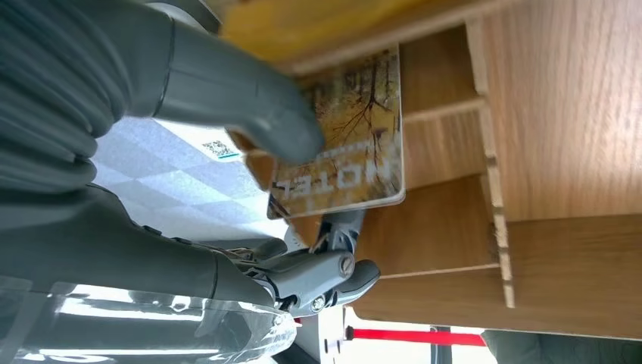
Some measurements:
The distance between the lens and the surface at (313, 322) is 43.0 inches.
